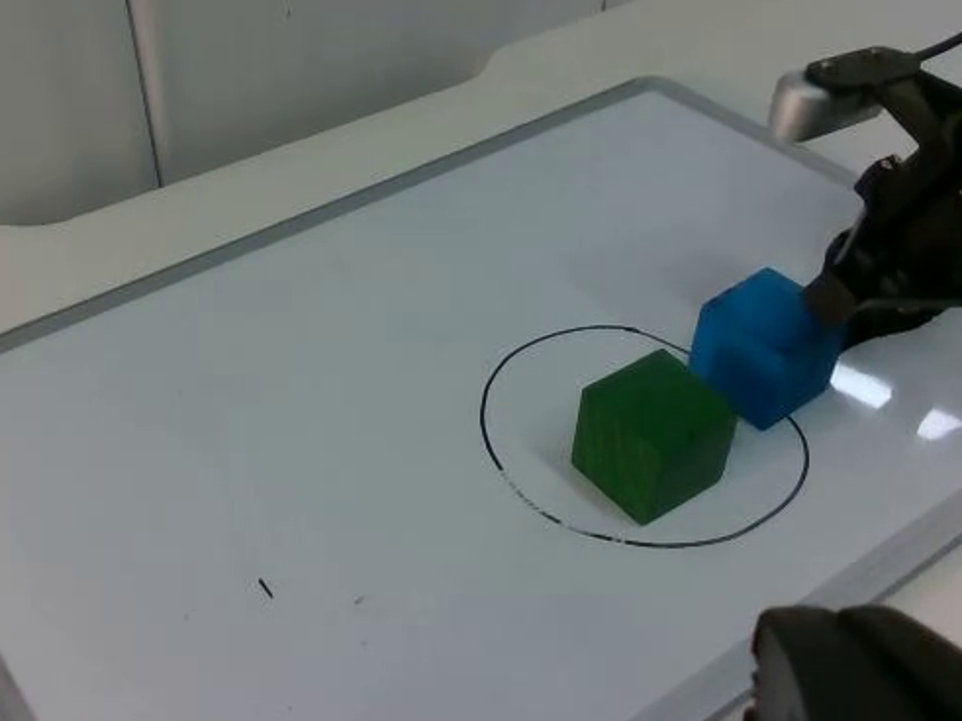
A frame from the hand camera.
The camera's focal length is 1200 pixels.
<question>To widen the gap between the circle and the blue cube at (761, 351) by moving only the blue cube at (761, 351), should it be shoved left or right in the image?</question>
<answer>right</answer>
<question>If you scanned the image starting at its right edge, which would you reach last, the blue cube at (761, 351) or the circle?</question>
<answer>the circle</answer>
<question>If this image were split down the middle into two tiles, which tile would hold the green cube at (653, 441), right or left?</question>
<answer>right</answer>
